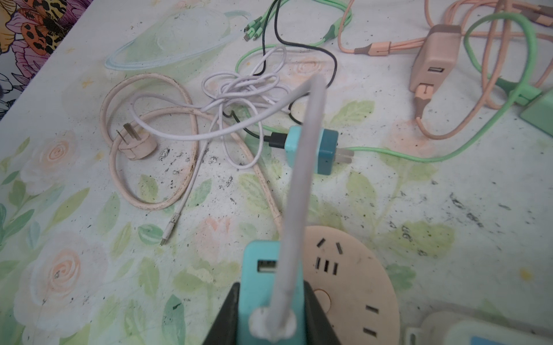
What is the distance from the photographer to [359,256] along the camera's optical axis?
14.3cm

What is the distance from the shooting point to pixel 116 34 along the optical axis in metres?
0.386

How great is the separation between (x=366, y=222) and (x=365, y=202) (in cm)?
1.8

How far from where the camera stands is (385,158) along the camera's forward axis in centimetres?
19.4

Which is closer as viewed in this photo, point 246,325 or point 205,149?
point 246,325

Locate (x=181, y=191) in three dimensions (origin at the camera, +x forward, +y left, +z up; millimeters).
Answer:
(215, 99, -9)

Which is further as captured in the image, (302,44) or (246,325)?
(302,44)

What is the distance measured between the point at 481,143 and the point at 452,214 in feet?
0.252

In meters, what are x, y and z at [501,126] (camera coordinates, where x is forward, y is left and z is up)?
(0.185, -0.220, 0.051)

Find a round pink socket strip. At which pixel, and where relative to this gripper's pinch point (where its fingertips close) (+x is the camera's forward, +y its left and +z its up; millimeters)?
(362,287), offset (41, -65, -18)

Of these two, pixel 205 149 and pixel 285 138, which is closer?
pixel 285 138

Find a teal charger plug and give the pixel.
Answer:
(263,269)

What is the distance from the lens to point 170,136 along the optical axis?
0.222 metres

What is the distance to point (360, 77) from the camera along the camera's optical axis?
23.8 cm

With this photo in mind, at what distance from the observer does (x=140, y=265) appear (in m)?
0.200

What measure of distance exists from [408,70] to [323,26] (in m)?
0.136

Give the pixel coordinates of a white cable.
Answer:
(301,167)

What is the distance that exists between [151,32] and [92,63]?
0.121 meters

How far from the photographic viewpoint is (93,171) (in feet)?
0.852

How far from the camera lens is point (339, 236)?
0.493 ft
